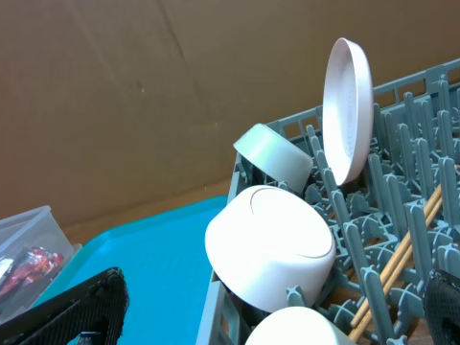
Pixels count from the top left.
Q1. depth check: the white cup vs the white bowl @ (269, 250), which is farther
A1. the white bowl

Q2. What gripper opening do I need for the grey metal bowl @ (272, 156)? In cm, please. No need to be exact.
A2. 5 centimeters

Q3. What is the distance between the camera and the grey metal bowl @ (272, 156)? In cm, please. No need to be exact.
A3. 39 centimeters

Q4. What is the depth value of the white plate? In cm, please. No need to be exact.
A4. 44 centimeters

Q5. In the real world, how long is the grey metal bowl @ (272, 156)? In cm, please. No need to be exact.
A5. 10 centimeters

